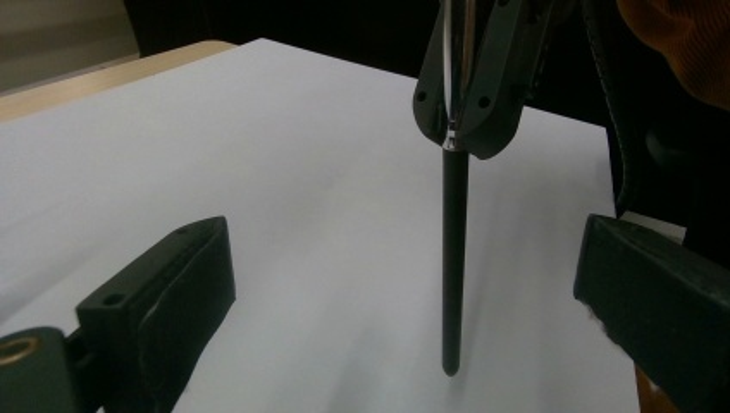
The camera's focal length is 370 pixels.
**Question:** Tell me which of point 403,286 and point 222,370 is more distant from the lens.
**Answer:** point 403,286

**Question:** Quick one: depth of the point at 453,258? Measure in mm.
**Answer:** 126

**Question:** In this picture, how far from the camera is the worktop at 257,129? Measure in mm.
**Answer:** 355

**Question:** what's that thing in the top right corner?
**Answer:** some ribbed orange-brown fabric

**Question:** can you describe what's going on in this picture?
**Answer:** a slim dark stick with a shiny metal band is held upright by a dark gripper over a white surface. two more dark gripper fingers poke in from the left and right edges. the background is mostly dark, with a bit of light wood at the upper left and some orange-brown fabric at the top right.

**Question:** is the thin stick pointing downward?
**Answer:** yes, it's hanging down with its rounded end at the bottom.

